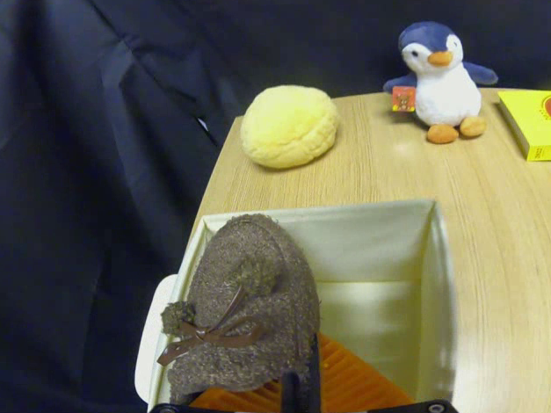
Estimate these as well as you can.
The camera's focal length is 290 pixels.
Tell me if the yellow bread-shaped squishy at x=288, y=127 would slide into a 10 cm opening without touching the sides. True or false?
false
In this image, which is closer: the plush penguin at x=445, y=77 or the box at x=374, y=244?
The box is closest.
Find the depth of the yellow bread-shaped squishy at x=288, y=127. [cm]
That's 39.9 cm.
